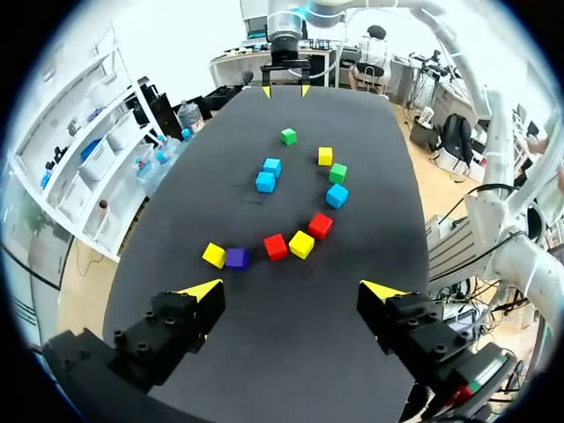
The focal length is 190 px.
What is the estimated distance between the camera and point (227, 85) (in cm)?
225.1

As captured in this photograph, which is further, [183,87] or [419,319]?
[183,87]

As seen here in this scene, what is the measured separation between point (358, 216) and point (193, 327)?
13.06 inches

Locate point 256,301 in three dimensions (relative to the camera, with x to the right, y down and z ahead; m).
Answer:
(-0.056, 0.139, 0.273)

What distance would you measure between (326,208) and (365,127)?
338mm

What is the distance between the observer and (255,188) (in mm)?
394

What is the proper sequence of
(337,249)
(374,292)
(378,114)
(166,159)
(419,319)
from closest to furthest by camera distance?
(419,319) → (374,292) → (337,249) → (378,114) → (166,159)

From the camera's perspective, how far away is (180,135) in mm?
1654

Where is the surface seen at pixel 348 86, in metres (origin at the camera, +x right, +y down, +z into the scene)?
(0.888, -1.974, 2.244)

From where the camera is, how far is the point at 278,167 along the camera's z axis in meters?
0.394

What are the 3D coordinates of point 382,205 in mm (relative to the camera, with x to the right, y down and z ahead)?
(190, -20, 349)

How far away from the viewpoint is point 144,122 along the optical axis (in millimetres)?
1162

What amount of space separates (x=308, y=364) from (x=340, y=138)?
0.518 m

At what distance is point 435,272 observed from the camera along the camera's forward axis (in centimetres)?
54.4

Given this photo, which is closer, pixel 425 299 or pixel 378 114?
pixel 425 299

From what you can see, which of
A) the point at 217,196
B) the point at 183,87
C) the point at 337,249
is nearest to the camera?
the point at 337,249

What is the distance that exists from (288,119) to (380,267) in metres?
0.497

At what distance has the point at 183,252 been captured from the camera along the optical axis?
0.324 meters

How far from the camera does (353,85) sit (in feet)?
5.886

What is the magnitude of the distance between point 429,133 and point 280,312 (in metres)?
2.092

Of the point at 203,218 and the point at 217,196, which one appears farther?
the point at 217,196

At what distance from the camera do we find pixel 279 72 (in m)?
2.514

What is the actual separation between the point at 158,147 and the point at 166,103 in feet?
1.998
